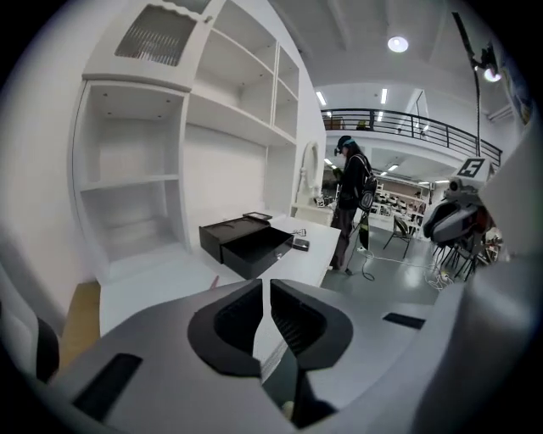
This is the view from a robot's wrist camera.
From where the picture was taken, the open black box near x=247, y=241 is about 43.6 centimeters away.
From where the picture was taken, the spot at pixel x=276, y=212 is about 94.8 centimeters away.
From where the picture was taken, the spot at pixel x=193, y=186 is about 55.2 centimeters away.
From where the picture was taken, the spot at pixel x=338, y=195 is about 131.8 centimeters away.
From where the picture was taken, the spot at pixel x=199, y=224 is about 61.7 centimeters away.
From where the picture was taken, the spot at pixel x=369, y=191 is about 110.2 centimeters away.
